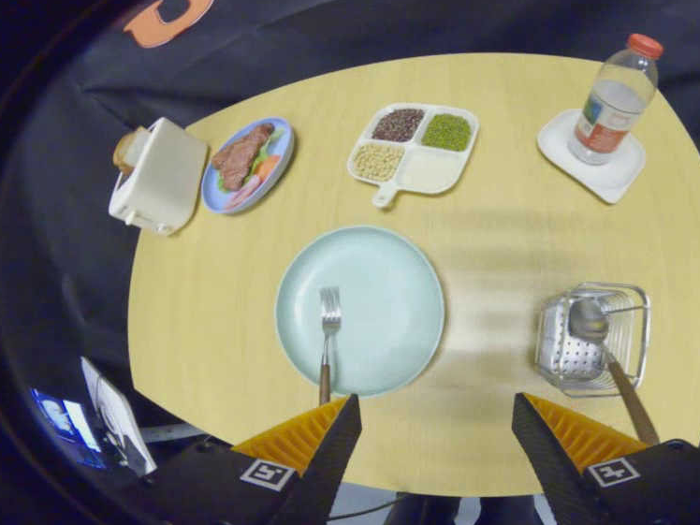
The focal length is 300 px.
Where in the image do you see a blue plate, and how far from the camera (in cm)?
(249, 164), 47.2 cm

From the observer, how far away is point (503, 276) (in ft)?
0.944

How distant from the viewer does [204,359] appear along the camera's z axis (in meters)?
0.434

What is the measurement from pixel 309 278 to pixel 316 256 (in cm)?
3.1

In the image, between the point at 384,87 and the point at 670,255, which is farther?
the point at 384,87

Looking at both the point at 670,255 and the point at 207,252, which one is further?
the point at 207,252

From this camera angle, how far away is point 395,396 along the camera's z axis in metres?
0.296

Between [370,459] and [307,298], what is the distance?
0.778 ft

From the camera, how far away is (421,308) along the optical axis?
306 millimetres

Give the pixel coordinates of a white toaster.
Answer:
(157, 175)

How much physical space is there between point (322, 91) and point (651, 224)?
2.023ft

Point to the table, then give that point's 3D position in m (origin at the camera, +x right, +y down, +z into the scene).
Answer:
(492,237), at (0.155, -0.033, 0.305)

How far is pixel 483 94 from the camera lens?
37.0 centimetres

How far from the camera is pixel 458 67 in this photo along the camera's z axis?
0.410 meters

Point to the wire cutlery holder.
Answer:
(594,338)

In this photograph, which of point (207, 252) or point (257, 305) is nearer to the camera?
point (257, 305)

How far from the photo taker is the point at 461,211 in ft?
1.082

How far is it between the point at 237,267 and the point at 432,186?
31.3cm

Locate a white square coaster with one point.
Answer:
(594, 169)

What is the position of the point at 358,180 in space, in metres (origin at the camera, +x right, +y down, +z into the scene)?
(0.007, -0.128, 0.402)

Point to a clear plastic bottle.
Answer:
(613, 103)

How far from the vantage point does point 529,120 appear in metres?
0.328

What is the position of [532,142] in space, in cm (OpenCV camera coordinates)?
(22.7, -19.0, 31.7)
